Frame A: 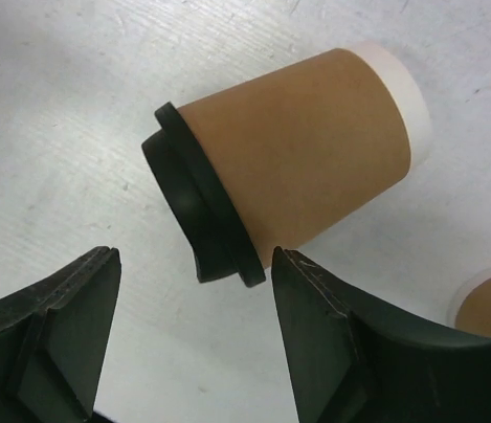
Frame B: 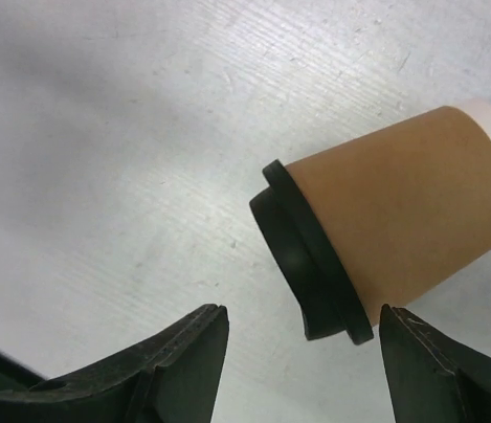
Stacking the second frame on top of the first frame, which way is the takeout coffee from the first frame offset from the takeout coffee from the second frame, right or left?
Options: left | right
left
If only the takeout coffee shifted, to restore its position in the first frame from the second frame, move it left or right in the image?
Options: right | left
left
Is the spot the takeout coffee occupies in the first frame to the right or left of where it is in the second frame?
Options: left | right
left
